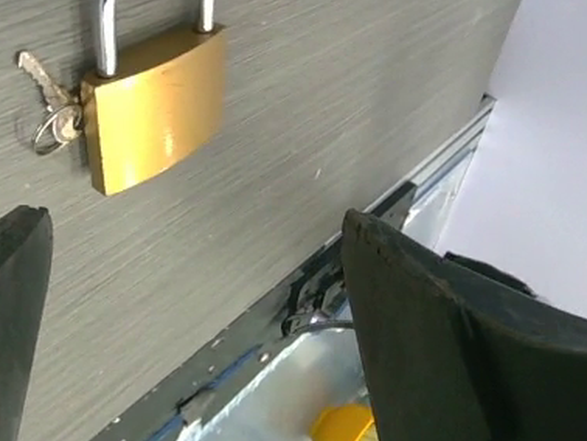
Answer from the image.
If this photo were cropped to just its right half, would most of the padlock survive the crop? No.
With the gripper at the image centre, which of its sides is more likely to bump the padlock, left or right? Left.
